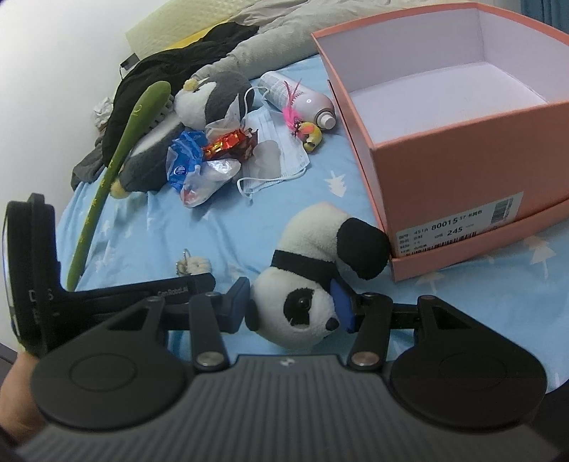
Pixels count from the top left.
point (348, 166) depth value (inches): 11.2
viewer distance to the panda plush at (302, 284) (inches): 5.2
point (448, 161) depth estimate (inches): 4.0
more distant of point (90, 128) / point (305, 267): point (90, 128)
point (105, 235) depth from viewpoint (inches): 17.1
